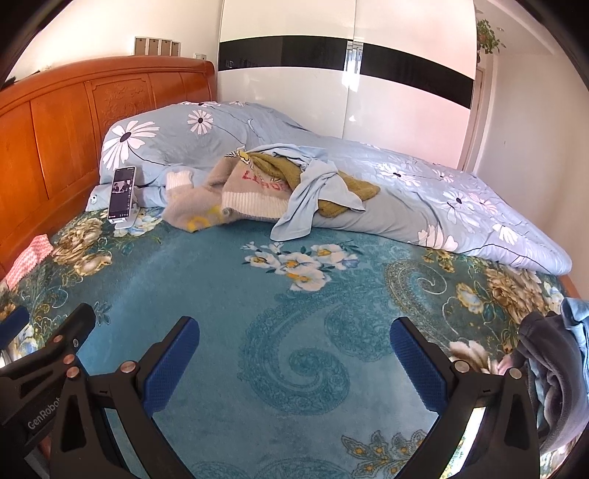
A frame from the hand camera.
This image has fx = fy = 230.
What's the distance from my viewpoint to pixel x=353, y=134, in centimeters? 143.6 cm
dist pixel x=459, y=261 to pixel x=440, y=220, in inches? 4.8 in
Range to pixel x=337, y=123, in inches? 55.7 in
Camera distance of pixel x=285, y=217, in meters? 0.461 m
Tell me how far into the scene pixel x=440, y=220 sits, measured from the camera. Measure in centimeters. 49.9 cm
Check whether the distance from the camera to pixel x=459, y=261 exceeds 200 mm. yes
